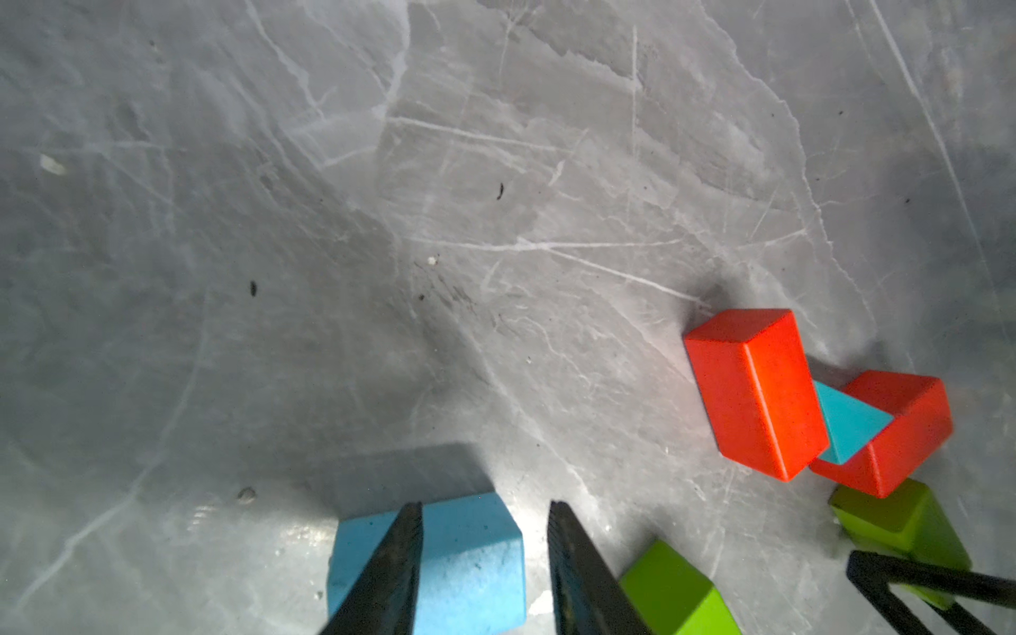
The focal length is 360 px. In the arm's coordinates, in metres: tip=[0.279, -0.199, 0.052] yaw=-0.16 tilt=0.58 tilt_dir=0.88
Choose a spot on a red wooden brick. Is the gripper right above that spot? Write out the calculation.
Red wooden brick: pixel (746, 351)
Spot straight below the gripper: (463, 462)
Gap right in the image ~ 0.103 m
Gap up in the image ~ 0.039 m
Image right, in the arm's axes = (cos(yaw), sin(yaw)) = (cos(-0.16), sin(-0.16)) = (0.987, -0.159)
Image up, in the arm's axes = (-sin(yaw), cos(yaw)) = (0.159, 0.987)
Move = gap right * image right + gap up * image up = 0.103 * (0.987, -0.159) + 0.039 * (0.159, 0.987) = (0.108, 0.022) m
Target = tip + move = (0.279, -0.199) + (0.108, 0.022) = (0.387, -0.177) m
Length of the move = sqrt(0.108**2 + 0.022**2) = 0.110 m
Lined up (within 0.02 m)? 0.110 >= 0.02, so no
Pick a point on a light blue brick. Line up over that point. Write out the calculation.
Light blue brick: pixel (855, 422)
Spot straight below the gripper: (463, 462)
Gap right in the image ~ 0.166 m
Gap up in the image ~ 0.010 m
Image right, in the arm's axes = (cos(yaw), sin(yaw)) = (cos(-0.16), sin(-0.16)) = (0.987, -0.159)
Image up, in the arm's axes = (-sin(yaw), cos(yaw)) = (0.159, 0.987)
Move = gap right * image right + gap up * image up = 0.166 * (0.987, -0.159) + 0.010 * (0.159, 0.987) = (0.165, -0.017) m
Target = tip + move = (0.279, -0.199) + (0.165, -0.017) = (0.444, -0.216) m
Length of the move = sqrt(0.165**2 + (-0.017)**2) = 0.166 m
Lined up before the move (within 0.02 m)? 0.166 >= 0.02, so no
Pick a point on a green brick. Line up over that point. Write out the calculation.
Green brick: pixel (675, 598)
Spot straight below the gripper: (463, 462)
Gap right in the image ~ 0.078 m
Gap up in the image ~ -0.049 m
Image right, in the arm's axes = (cos(yaw), sin(yaw)) = (cos(-0.16), sin(-0.16)) = (0.987, -0.159)
Image up, in the arm's axes = (-sin(yaw), cos(yaw)) = (0.159, 0.987)
Move = gap right * image right + gap up * image up = 0.078 * (0.987, -0.159) + (-0.049) * (0.159, 0.987) = (0.069, -0.061) m
Target = tip + move = (0.279, -0.199) + (0.069, -0.061) = (0.348, -0.260) m
Length of the move = sqrt(0.069**2 + (-0.061)**2) = 0.092 m
Lined up before the move (within 0.02 m)? 0.092 >= 0.02, so no
